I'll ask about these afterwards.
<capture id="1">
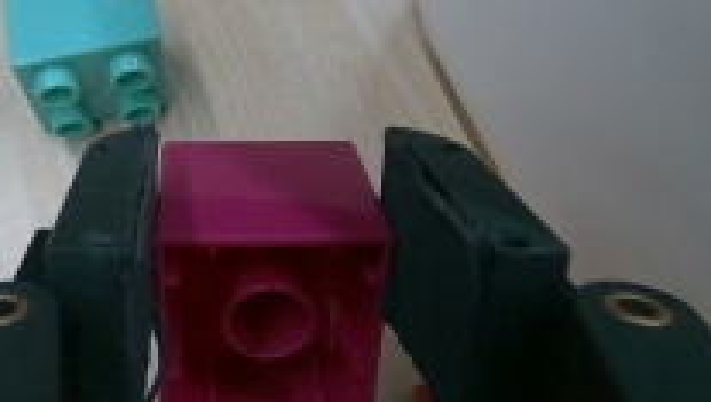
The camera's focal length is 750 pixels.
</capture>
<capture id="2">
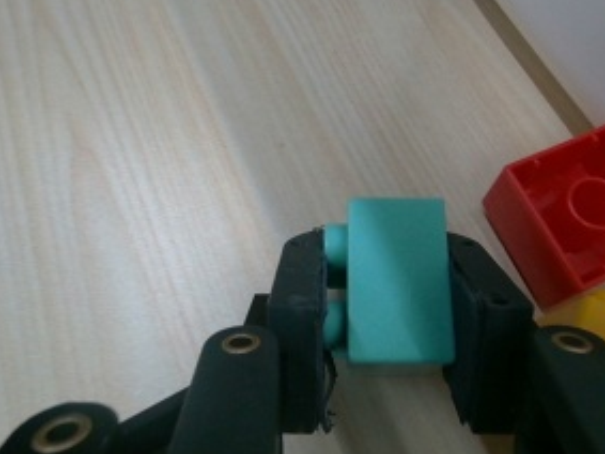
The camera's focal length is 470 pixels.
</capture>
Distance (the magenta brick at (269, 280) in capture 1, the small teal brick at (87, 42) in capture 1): 3 inches
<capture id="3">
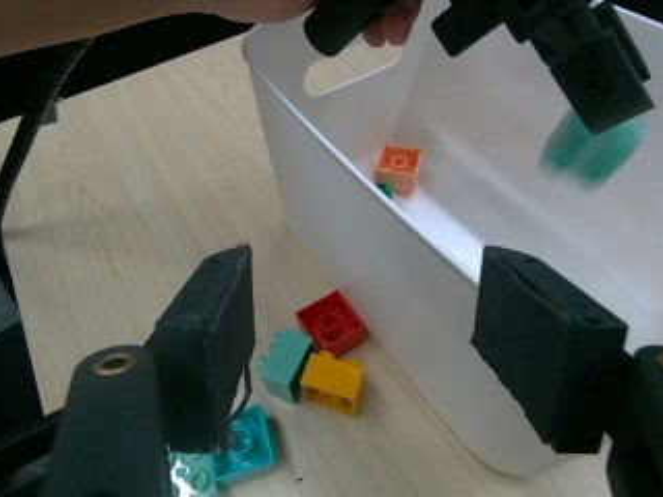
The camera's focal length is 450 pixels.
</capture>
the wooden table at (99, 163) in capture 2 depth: 5 inches
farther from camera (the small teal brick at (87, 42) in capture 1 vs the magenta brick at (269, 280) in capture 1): the small teal brick
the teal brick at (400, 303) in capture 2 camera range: 3 inches
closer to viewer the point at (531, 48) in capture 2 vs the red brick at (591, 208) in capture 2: the red brick at (591, 208) in capture 2
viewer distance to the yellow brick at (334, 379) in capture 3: 10 inches
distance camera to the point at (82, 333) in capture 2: 5 inches
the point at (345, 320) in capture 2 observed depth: 3 inches
